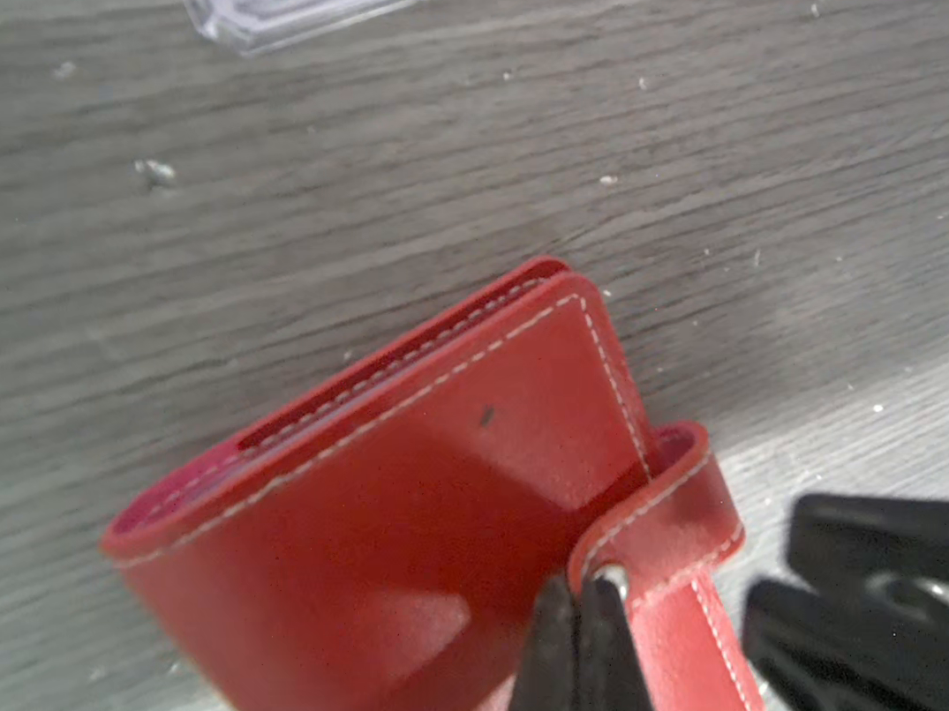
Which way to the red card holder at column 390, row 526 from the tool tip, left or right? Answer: Horizontally, the red card holder at column 390, row 526 is offset from the gripper to the left.
